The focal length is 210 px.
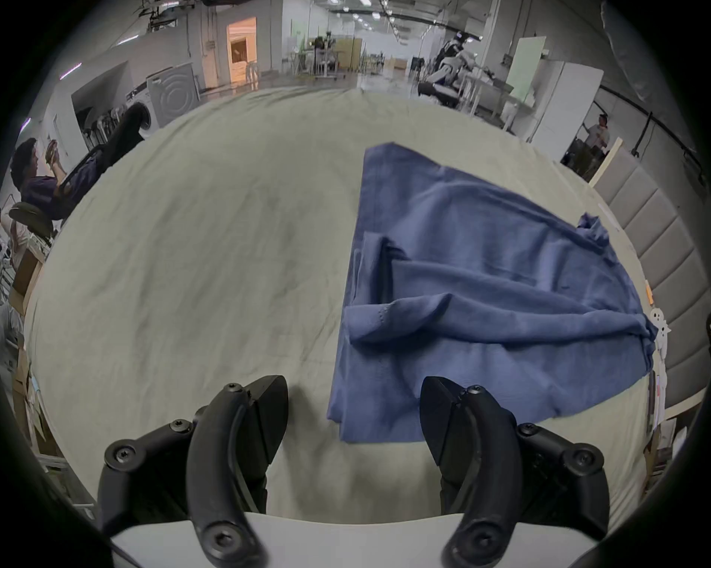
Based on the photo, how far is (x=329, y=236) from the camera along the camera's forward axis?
16.8 cm

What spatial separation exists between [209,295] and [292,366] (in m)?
0.082

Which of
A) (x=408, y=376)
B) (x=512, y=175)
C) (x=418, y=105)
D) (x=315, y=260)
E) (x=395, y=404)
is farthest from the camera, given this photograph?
(x=418, y=105)

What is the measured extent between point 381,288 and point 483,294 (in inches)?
3.15

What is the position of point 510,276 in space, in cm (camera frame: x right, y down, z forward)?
(13.9, -0.7, 15.9)

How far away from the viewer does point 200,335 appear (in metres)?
0.117

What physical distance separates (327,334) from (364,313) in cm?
2.6

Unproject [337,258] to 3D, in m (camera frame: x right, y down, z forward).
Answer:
(-0.013, -0.019, 0.157)

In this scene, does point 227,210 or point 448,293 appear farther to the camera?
point 227,210

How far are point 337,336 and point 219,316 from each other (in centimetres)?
8.3

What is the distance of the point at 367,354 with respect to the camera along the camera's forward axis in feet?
0.410

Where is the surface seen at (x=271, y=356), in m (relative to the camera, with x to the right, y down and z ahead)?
(-0.050, 0.044, 0.117)

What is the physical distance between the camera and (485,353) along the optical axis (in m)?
0.130

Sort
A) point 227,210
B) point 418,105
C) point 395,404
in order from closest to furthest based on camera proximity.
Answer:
point 395,404 → point 227,210 → point 418,105

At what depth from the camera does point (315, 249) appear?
0.525 ft

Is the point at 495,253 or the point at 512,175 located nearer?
the point at 495,253

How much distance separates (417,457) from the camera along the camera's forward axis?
0.094 metres

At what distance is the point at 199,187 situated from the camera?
19.7 cm

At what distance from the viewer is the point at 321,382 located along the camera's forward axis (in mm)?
113

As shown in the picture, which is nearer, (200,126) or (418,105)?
(200,126)

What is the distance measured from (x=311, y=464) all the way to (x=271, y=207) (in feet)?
0.665

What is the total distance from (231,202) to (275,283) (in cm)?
11.6

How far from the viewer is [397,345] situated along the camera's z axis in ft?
0.463
